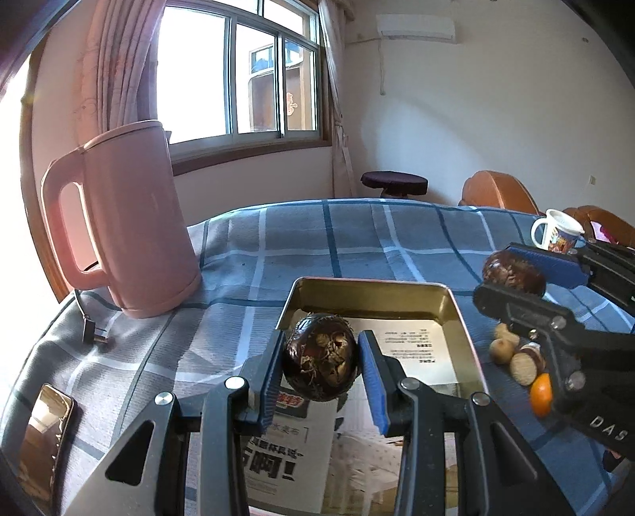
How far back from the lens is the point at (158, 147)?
Around 20.5 centimetres.

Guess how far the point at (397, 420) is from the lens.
I'd estimate 6.4 centimetres.

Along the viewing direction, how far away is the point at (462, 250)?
36.2 centimetres or so.

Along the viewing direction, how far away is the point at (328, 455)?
12.9 centimetres or so.

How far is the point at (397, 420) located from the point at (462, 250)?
Approximately 37.9 centimetres.

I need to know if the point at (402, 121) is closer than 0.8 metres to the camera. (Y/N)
N.

